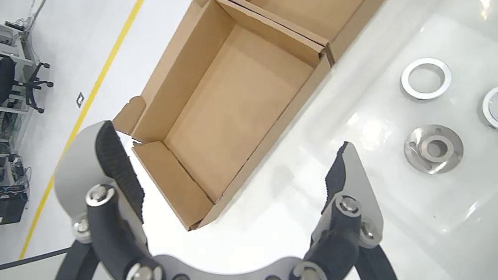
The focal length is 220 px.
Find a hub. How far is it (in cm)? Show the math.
Pixel: (434, 149)
Edges: (433, 124), (433, 174)
Apparent size = 174 - 124 = 50 px
Actual size ≈ 5.7 cm
Distance = focal length * actual size / apparent size = 220 * 5.7 / 50 = 25.1 cm
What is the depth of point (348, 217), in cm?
7.7
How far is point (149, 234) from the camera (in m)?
0.49
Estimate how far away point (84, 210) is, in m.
0.08
